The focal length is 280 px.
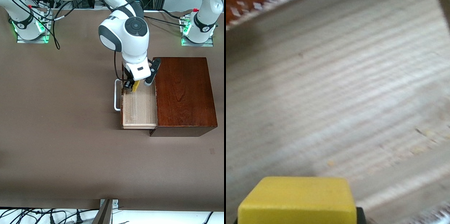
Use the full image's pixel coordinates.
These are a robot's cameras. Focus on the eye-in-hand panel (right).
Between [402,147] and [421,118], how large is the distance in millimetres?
30

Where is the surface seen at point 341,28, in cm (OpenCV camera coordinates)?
(0.3, -6.9, 23.2)

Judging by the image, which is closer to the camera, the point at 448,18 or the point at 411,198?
the point at 411,198

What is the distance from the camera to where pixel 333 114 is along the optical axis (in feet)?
0.781

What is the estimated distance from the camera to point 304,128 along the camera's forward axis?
0.237m

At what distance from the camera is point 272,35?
227mm

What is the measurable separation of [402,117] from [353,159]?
5.5 cm

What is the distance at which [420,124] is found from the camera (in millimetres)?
247

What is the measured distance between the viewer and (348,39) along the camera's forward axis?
0.768ft

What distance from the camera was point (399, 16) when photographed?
0.236 metres

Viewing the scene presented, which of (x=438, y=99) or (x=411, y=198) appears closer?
(x=411, y=198)

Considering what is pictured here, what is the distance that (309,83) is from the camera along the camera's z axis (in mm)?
234

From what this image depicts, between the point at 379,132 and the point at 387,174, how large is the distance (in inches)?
1.42

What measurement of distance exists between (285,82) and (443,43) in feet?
0.447

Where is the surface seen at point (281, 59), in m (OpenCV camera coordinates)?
(-0.047, -0.043, 0.230)

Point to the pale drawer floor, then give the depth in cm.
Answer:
(308, 111), 23.6 cm

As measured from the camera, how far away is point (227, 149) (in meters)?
0.231

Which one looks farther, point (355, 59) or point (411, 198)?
point (355, 59)
